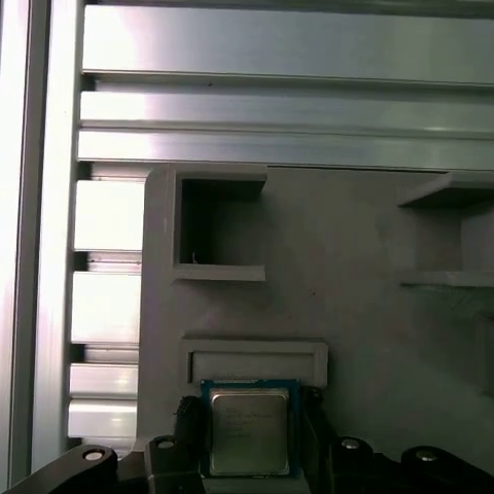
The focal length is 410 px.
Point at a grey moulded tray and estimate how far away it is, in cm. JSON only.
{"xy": [479, 221], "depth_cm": 16.0}
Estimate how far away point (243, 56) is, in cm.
18.3
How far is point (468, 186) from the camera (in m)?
0.14
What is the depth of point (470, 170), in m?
0.18
